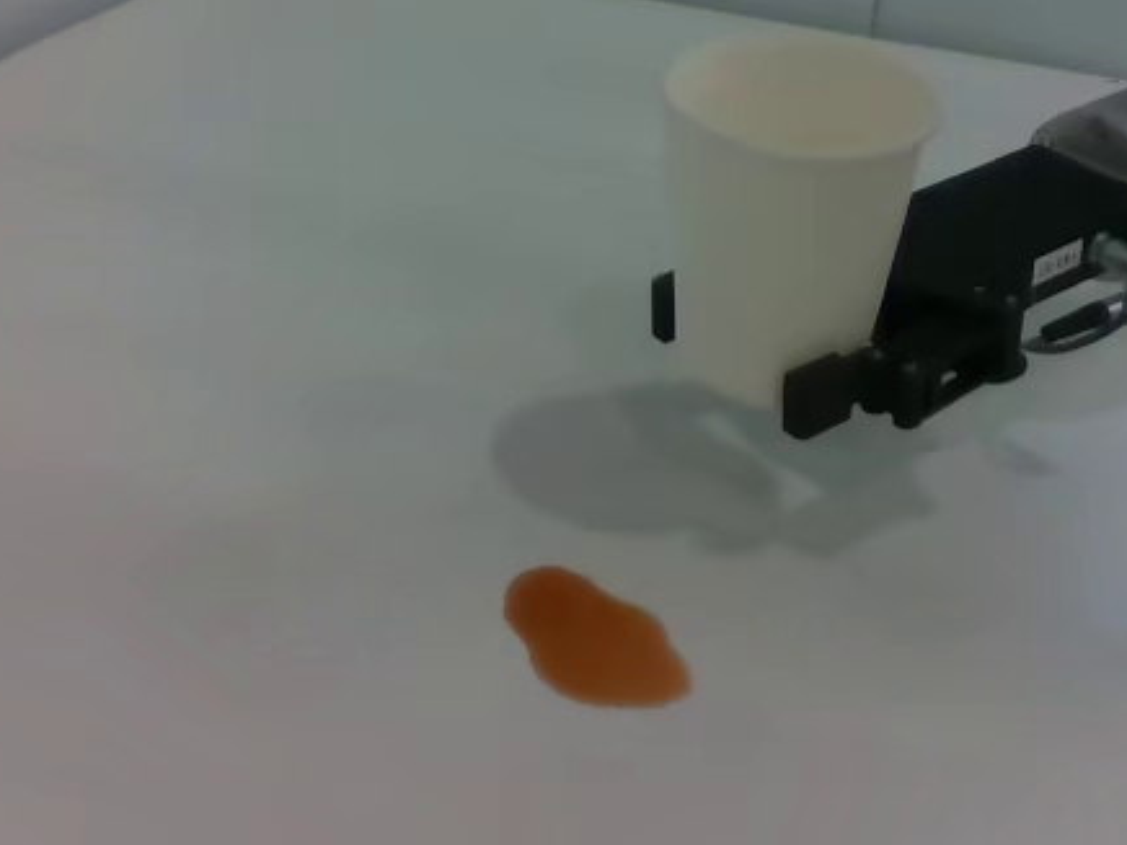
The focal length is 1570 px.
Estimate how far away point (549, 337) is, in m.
0.537
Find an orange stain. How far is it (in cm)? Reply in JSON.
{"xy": [600, 647], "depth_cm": 39.4}
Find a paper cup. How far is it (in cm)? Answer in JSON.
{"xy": [797, 130], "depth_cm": 42.2}
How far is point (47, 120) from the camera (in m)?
0.652
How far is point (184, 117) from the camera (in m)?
0.674
